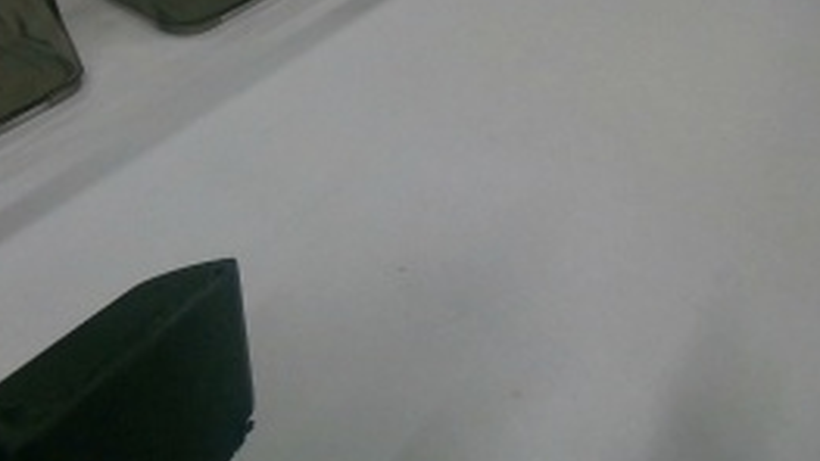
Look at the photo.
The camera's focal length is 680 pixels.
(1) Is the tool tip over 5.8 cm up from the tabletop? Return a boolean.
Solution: false
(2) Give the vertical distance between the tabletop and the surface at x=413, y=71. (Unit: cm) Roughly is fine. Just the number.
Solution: 0
